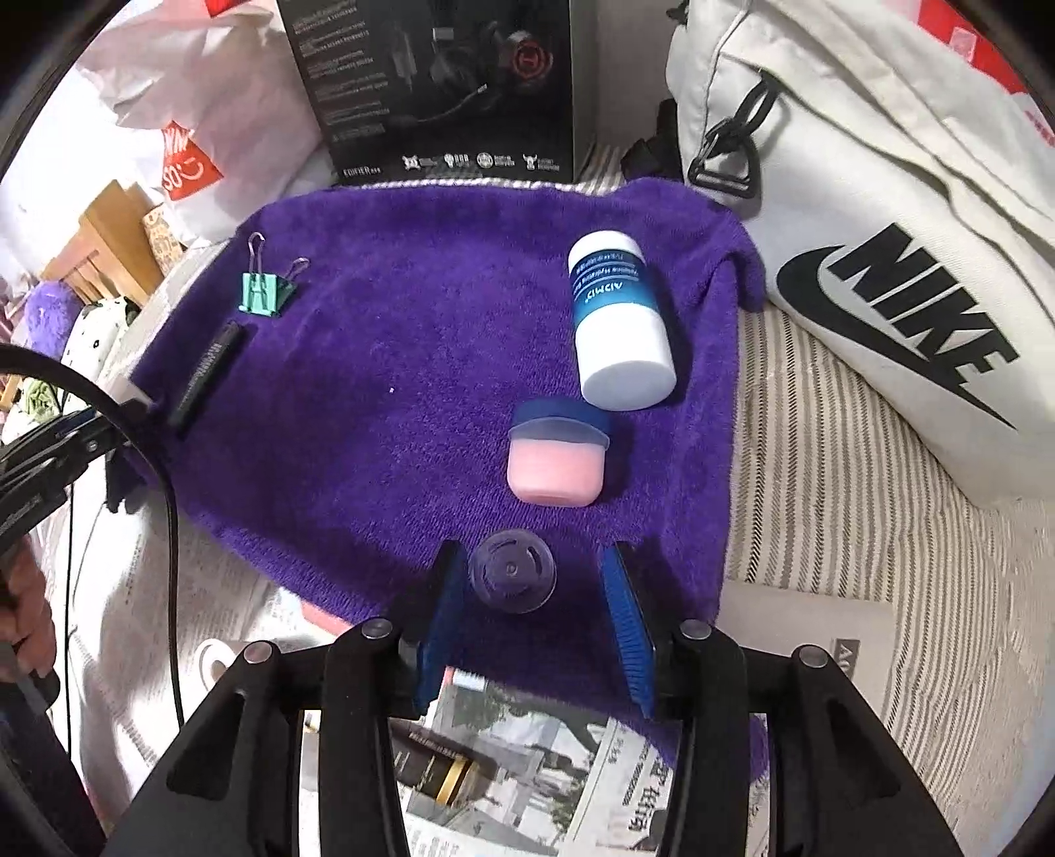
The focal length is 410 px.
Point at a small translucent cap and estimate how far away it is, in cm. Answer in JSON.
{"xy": [512, 572], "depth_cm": 12.1}
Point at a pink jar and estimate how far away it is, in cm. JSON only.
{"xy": [558, 462], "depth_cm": 13.5}
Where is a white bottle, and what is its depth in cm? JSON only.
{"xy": [620, 324], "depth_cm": 13.7}
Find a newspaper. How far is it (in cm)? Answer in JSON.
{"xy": [528, 778], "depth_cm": 11.0}
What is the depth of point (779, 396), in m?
0.165
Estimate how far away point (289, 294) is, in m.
0.209
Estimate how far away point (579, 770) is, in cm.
11.0
